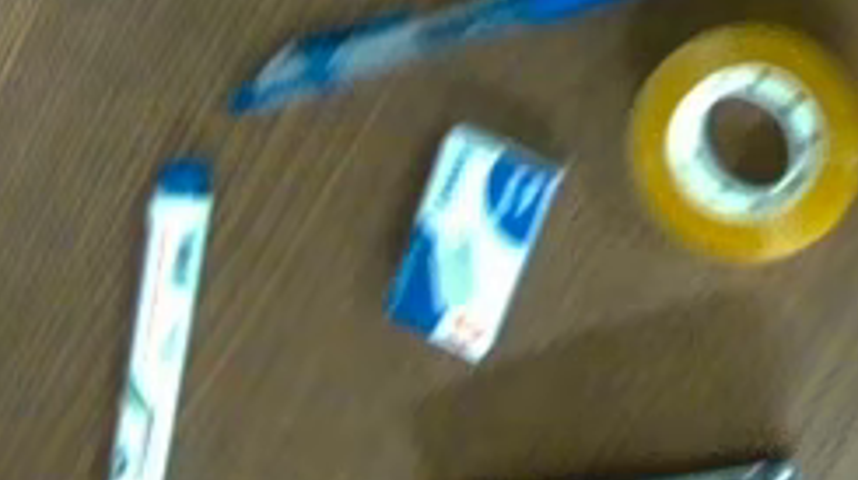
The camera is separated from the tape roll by 27.3 centimetres.
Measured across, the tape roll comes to 5.7 centimetres.
